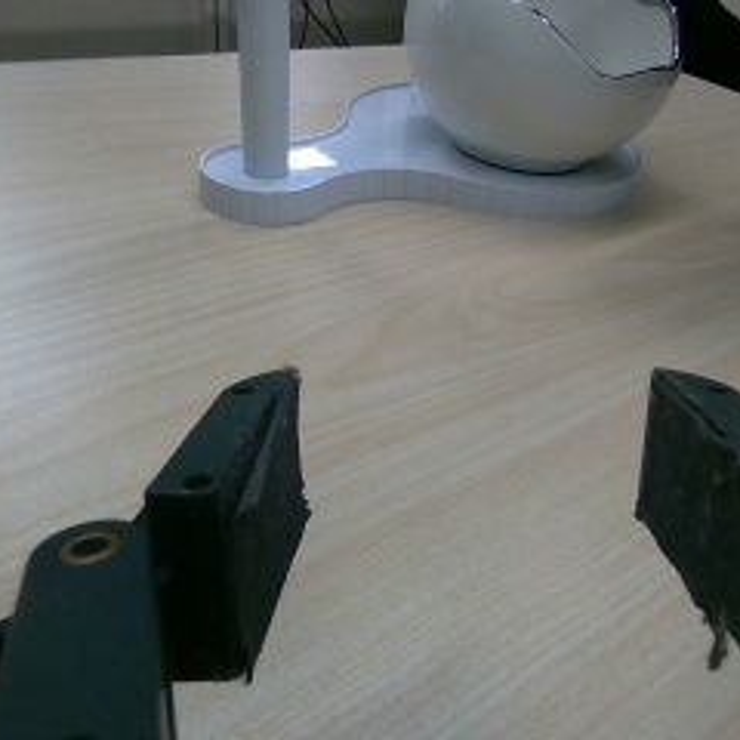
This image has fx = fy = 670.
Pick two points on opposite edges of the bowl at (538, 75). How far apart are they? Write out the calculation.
Physical span ≈ 11.7 cm
Edge pixels: (414, 86), (670, 86)
Span in the image = 670 - 414 = 256 px
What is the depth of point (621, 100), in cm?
28.9
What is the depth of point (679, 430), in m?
0.090
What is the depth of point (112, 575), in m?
0.063
